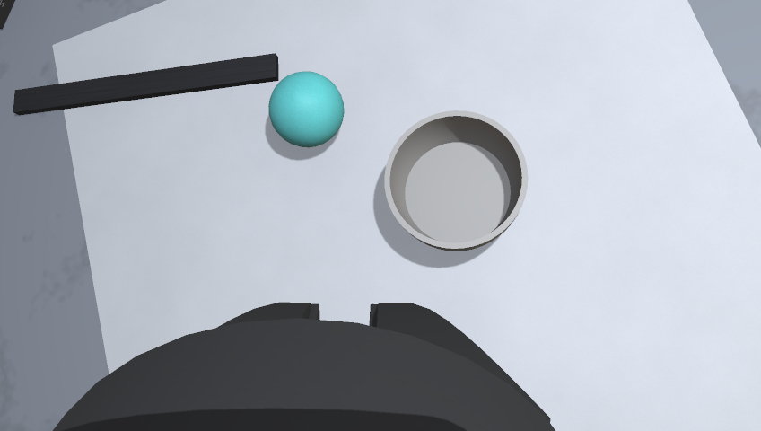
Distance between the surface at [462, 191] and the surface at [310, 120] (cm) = 8.7
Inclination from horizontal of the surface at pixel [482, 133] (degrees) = 83
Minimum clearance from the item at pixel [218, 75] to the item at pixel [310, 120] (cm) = 2.0
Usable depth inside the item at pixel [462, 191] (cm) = 2.9
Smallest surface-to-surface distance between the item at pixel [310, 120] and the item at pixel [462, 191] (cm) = 3.6
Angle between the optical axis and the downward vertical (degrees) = 15
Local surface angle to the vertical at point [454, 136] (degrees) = 13
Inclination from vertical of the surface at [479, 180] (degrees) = 90
